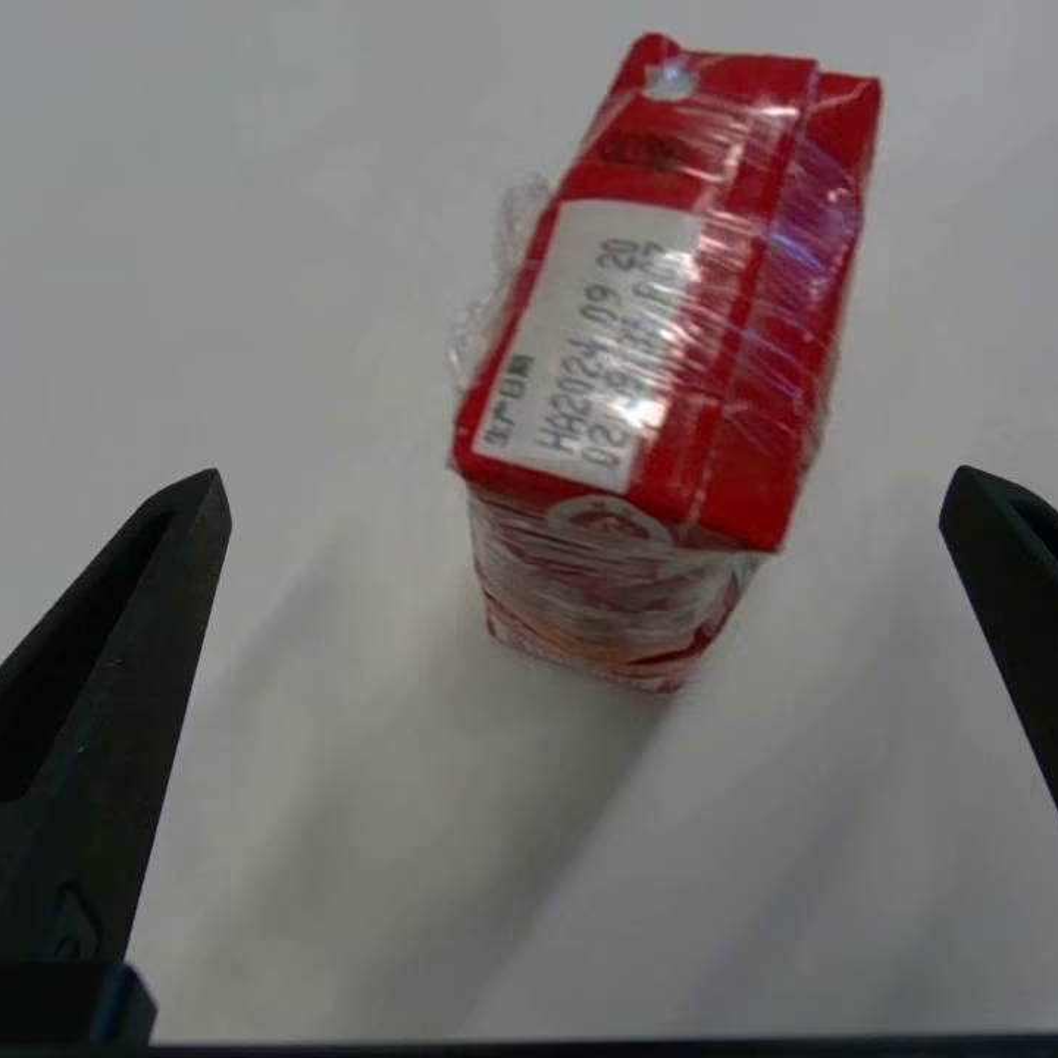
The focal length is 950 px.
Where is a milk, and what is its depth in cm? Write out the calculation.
Position in the image: (667, 354)
Endpoints: (492, 299), (826, 407)
Apparent span = sqrt((826 - 492)**2 + (407 - 299)**2) = 351 px
True span ~ 3.2 cm
Depth = focal length * true span / apparent span = 950 * 3.2 / 351 = 8.7 cm
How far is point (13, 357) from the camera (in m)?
0.178
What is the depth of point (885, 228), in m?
0.183
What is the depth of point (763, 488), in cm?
8.2
